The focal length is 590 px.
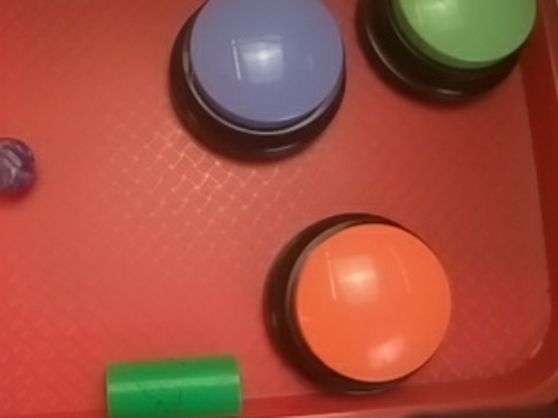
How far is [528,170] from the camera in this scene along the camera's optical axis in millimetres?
345

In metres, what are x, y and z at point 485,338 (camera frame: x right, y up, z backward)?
(0.107, -0.066, -0.318)

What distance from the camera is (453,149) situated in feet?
1.107

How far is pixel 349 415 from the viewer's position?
11.00 inches

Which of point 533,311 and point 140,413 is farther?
point 533,311

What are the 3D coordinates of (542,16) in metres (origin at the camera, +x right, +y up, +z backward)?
(0.141, 0.103, -0.352)

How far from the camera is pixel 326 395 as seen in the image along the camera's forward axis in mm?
291

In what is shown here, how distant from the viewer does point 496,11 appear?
1.071ft

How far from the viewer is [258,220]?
304mm

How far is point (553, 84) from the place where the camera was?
1.127ft

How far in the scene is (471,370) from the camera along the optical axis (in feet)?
1.024

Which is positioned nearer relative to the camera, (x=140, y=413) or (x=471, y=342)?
(x=140, y=413)

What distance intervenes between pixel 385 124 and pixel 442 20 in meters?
0.055

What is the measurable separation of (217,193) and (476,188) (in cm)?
13.7

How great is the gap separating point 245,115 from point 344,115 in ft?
0.212

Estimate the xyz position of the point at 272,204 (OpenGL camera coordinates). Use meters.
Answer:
(-0.003, 0.003, -0.307)

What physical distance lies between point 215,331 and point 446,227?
132mm

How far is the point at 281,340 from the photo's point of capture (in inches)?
11.36

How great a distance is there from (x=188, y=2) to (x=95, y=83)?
0.066 meters

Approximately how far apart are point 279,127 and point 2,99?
140 mm
